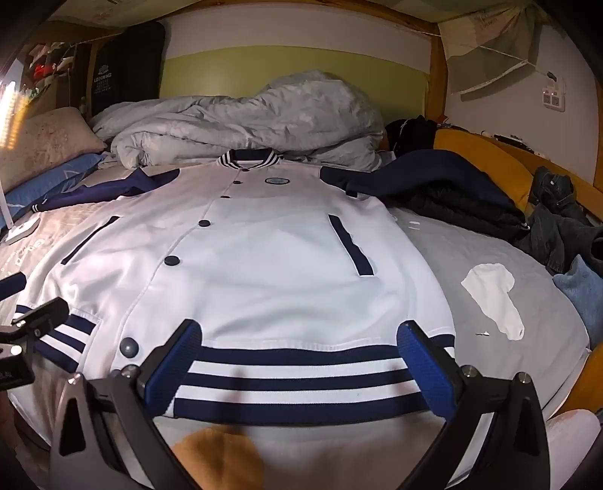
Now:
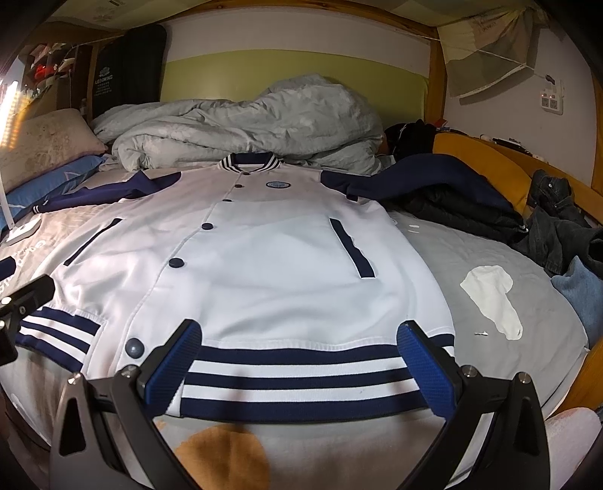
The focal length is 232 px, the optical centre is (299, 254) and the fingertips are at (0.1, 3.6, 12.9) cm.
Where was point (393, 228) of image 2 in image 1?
[393, 225]
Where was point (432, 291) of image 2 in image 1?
[433, 290]
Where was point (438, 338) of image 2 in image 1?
[438, 338]
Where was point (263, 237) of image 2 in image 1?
[260, 234]
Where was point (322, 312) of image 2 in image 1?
[320, 311]
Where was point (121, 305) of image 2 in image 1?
[116, 303]
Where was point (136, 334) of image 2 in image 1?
[130, 334]
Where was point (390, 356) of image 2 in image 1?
[390, 357]
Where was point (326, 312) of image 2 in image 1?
[323, 311]
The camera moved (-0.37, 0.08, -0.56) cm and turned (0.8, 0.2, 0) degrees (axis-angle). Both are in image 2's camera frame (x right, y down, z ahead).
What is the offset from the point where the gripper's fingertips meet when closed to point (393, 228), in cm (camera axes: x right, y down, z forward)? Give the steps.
Match in image 1: (393, 225)
Lens distortion: small
Without the rotation = (393, 225) rotated by (-0.8, -0.2, 0) degrees = (392, 228)
Disparity in x = 392 - 393 = -1 px, too small to triangulate
Depth ≈ 32.6 cm
Right of the camera ≈ 14.1 cm
Down from the camera ≈ -4.0 cm
From the fingertips = (right, down, depth) - fingertips = (14.1, -4.0, 32.6) - (0.1, 3.6, 12.9) = (14.0, -7.6, 19.7) cm
Would the fingertips close on that exact spot? no
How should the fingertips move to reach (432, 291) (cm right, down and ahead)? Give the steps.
Match in image 1: (433, 290)
Lens distortion: too large to triangulate
Depth ≈ 20.5 cm
Right of the camera ≈ 13.5 cm
Down from the camera ≈ 3.7 cm
From the fingertips = (right, down, depth) - fingertips = (13.5, 3.7, 20.5) - (0.1, 3.6, 12.9) = (13.4, 0.1, 7.6) cm
Would the fingertips close on that exact spot? no
